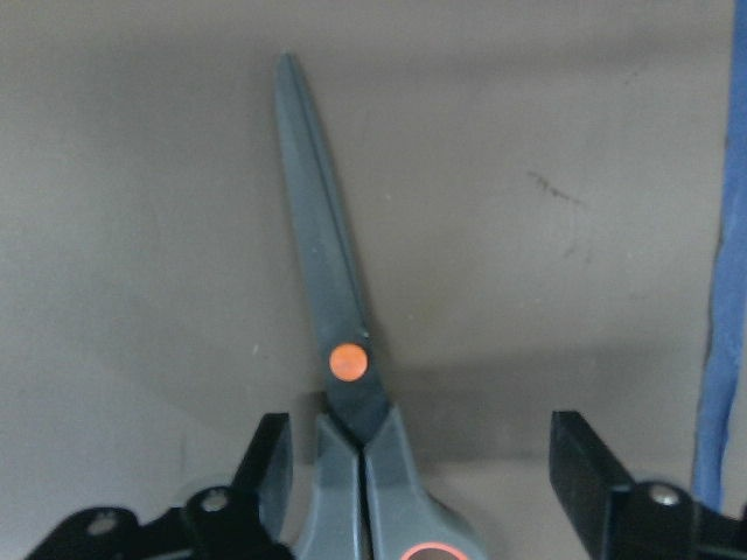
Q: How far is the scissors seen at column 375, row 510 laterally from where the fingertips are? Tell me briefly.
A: Approximately 1.3 cm left.
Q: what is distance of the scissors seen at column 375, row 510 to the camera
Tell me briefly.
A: Somewhere near 14.1 cm.
